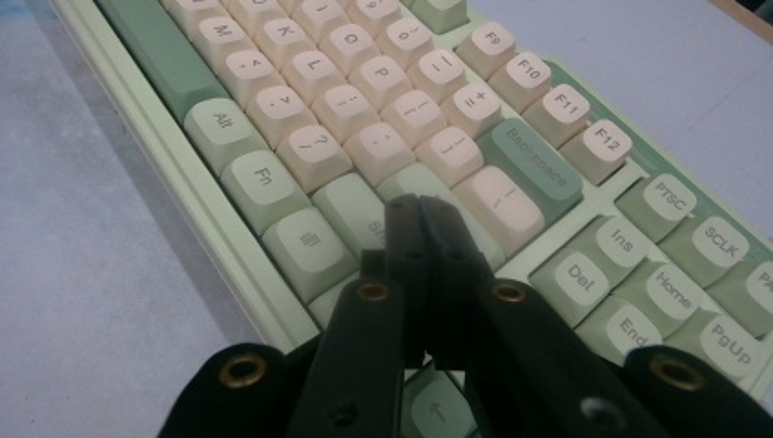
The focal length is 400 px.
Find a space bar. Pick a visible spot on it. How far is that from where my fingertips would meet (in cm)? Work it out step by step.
Where the fingertips would meet: pixel (416, 242), depth: about 11.2 cm
Space bar: pixel (177, 73), depth: about 12.4 cm
Ahead = object depth - fingertip depth = 12.4 - 11.2 = 1.2 cm
Right of the fingertips: about -7.4 cm
Down from the fingertips: about -5.2 cm
Straight-line distance = sqrt(ahead^2 + right^2 + down^2) = sqrt(1.2^2 + (-7.4)^2 + (-5.2)^2) = 9.1 cm
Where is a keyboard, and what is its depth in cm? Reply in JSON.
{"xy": [310, 108], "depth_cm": 13.2}
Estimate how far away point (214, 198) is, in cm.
11.3
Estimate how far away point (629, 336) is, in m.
0.108
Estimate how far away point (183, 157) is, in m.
0.118
